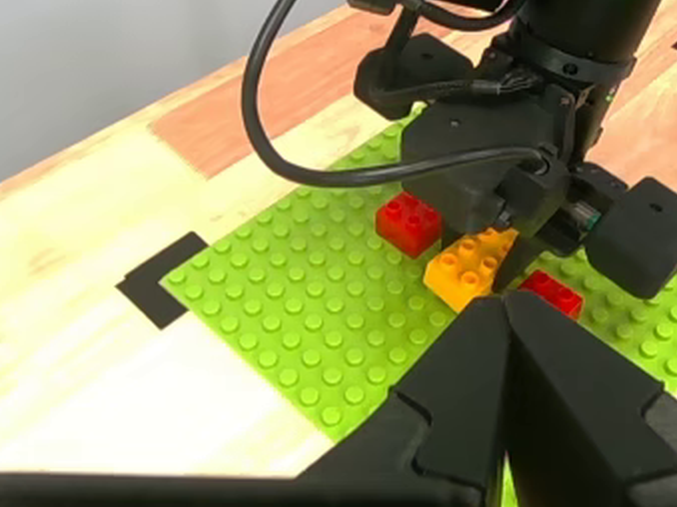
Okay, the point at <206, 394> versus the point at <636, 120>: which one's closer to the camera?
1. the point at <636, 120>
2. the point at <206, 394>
2.
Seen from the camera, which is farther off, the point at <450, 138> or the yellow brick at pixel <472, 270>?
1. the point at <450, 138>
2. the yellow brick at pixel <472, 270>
2.
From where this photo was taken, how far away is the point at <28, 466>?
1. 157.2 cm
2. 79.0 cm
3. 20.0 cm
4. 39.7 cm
4.
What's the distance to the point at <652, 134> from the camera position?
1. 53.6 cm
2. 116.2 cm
1.
